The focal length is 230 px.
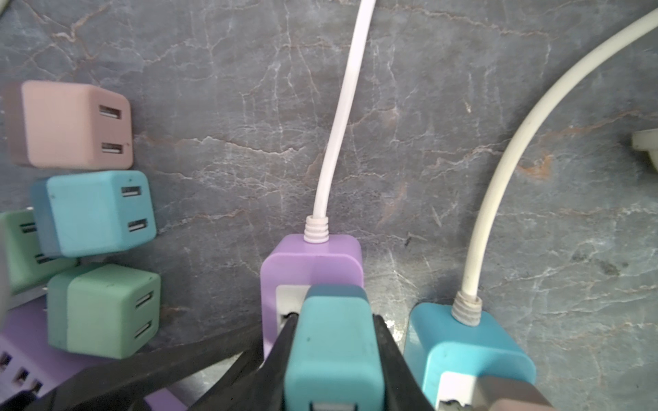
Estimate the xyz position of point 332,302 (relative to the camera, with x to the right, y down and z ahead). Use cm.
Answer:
(0.0, 3.6, 8.4)

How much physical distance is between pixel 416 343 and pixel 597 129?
140 mm

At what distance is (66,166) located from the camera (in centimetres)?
11.8

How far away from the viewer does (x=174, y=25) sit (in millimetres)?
131

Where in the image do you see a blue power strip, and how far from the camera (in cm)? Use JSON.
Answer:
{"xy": [463, 345], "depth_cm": 10.6}

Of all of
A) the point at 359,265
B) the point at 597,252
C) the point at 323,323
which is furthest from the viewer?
the point at 597,252

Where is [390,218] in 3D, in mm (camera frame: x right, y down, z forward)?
(33, 11, 132)

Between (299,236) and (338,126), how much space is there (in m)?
0.060

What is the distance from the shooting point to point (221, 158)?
13.6 cm

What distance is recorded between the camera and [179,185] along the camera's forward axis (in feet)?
0.460

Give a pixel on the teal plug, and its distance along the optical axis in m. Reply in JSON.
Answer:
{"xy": [333, 356], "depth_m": 0.061}

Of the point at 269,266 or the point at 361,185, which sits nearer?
the point at 269,266

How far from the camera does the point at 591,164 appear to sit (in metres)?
0.122

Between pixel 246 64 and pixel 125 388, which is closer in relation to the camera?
pixel 125 388

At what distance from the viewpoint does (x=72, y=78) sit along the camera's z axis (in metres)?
0.138

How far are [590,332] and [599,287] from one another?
0.025m

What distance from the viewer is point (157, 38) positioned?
0.132 metres

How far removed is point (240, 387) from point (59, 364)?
0.418 feet

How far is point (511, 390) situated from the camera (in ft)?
0.321
